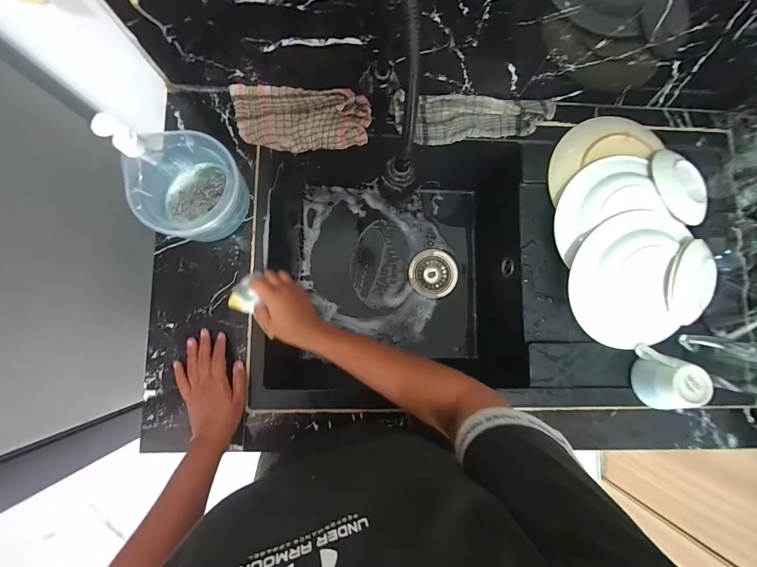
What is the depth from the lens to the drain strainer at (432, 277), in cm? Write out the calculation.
Opposite edges: (434, 248), (434, 299)
Real size across the view ≈ 11.8 cm
Size in pixels = 299 − 248 = 51 px
Focal length ≈ 330 px
Distance = focal length × real size / size in pixels = 330 × 11.8 / 51 = 76.4 cm
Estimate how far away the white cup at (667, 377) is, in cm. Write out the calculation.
Opposite edges: (630, 368), (710, 400)
Real size across the view ≈ 13.5 cm
Size in pixels = √((710 − 630)² + (400 − 368)²) = 86 px
Distance = focal length × real size / size in pixels = 330 × 13.5 / 86 = 51.8 cm
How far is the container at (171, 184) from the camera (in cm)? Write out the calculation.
Opposite edges: (124, 186), (248, 187)
Real size across the view ≈ 18.9 cm
Size in pixels = √((248 − 124)² + (187 − 186)²) = 124 px
Distance = focal length × real size / size in pixels = 330 × 18.9 / 124 = 50.3 cm
